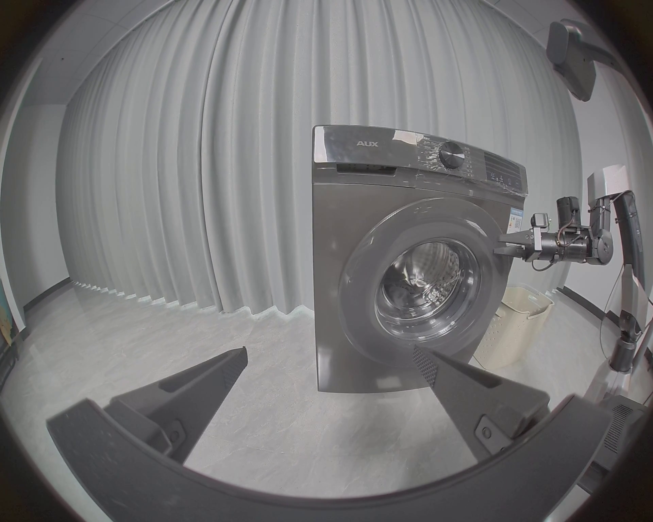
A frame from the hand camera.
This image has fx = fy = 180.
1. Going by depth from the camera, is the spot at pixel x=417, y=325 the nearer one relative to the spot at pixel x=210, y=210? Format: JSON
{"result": true}
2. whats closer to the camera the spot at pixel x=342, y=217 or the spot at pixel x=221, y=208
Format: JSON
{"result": "spot at pixel x=342, y=217"}
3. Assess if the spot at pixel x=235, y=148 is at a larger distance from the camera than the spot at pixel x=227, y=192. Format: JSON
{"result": false}
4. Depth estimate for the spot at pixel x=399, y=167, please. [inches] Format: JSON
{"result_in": 12.1}
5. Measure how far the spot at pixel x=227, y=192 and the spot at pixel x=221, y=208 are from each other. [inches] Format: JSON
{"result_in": 3.6}
